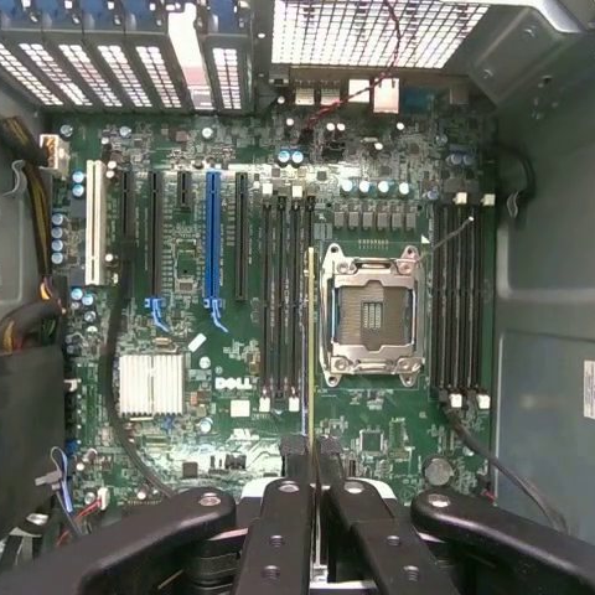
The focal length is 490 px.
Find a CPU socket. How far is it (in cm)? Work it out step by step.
Pixel: (372, 316)
Endpoints: (371, 257), (371, 373)
Size in the image = 373 − 257 = 116 px
Physical size ≈ 8.5 cm
Distance from the camera = focal length × physical size / size in the image = 490 × 8.5 / 116 = 35.9 cm
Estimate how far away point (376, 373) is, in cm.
35.5
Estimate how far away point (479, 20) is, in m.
0.257
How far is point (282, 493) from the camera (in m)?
0.106
